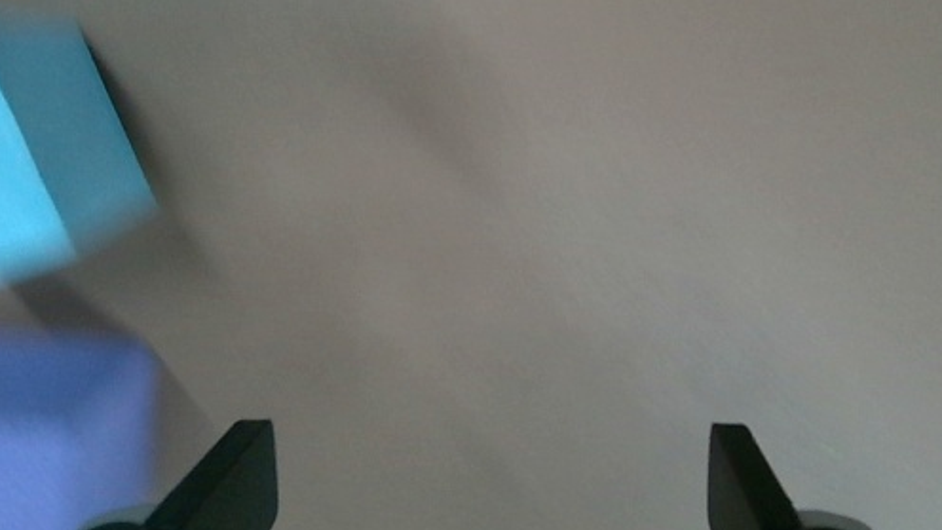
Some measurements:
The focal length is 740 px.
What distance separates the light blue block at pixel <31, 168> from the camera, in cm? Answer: Looks like 18.6 cm.
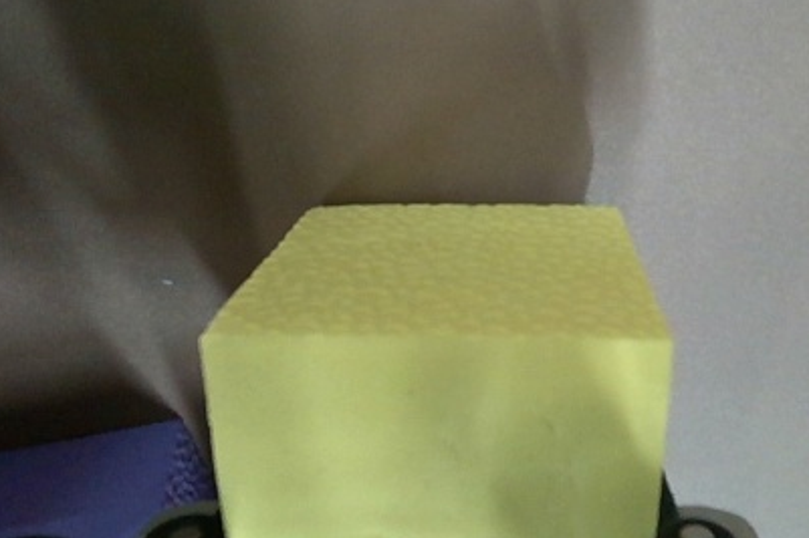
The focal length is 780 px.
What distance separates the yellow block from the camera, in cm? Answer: Looks like 10.1 cm.
